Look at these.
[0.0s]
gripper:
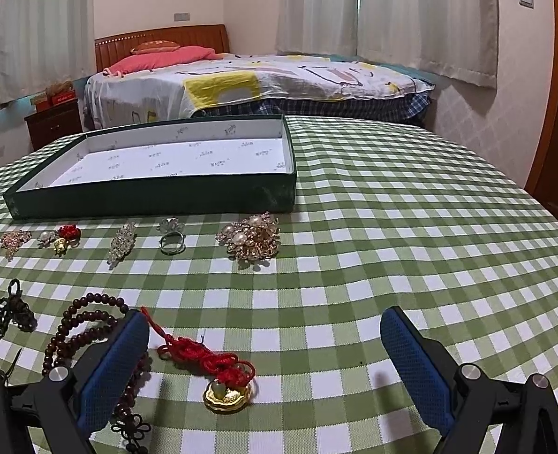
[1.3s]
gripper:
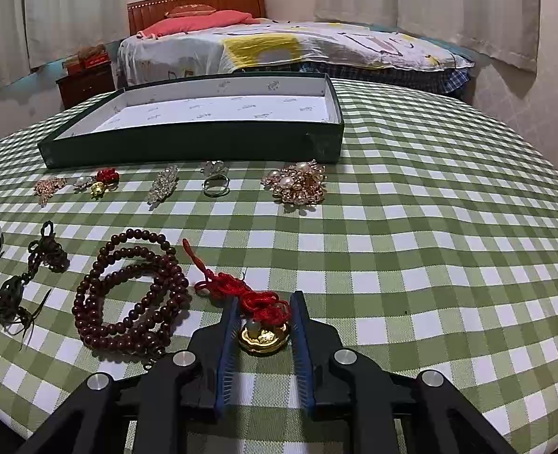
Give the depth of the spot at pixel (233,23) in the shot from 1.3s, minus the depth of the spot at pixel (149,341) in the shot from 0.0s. 172.6 cm
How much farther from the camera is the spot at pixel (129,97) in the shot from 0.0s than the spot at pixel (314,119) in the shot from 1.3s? 59.9 cm
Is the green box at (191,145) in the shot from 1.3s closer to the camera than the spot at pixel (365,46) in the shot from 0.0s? Yes
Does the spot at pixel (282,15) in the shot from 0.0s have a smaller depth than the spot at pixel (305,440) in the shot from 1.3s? No
